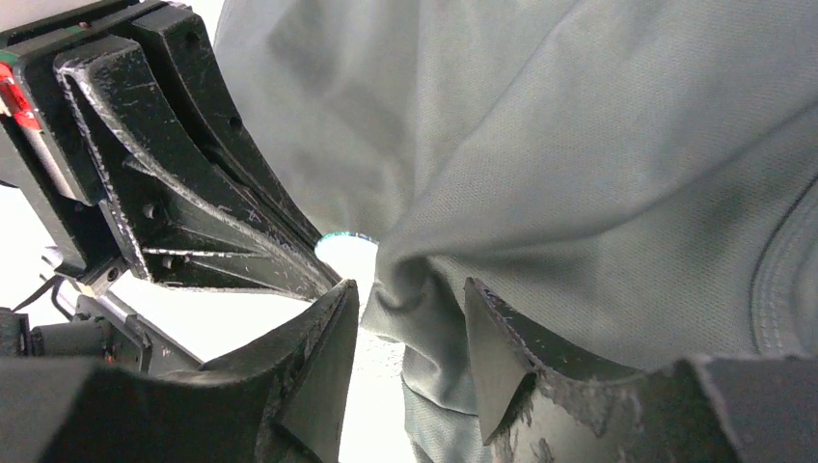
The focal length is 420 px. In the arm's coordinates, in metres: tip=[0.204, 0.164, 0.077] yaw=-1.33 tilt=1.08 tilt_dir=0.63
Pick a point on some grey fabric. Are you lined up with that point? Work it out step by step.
Grey fabric: pixel (560, 145)
Going straight down, the gripper lands at: (490, 282)
Offset right in the picture ~ 0.039 m
Offset up in the picture ~ 0.057 m
Picture right, in the arm's axes = (cos(yaw), sin(yaw)) = (cos(-1.33), sin(-1.33)) = (0.238, -0.971)
Picture up, in the arm's axes = (-sin(yaw), cos(yaw)) = (0.971, 0.238)
Move = offset right * picture right + offset up * picture up = 0.039 * (0.238, -0.971) + 0.057 * (0.971, 0.238) = (0.065, -0.024) m
New position = tip + move = (0.204, 0.164) + (0.065, -0.024) = (0.269, 0.140) m
Length of the move = sqrt(0.065**2 + (-0.024)**2) = 0.069 m
Lined up (within 0.02 m)? 0.069 >= 0.02, so no
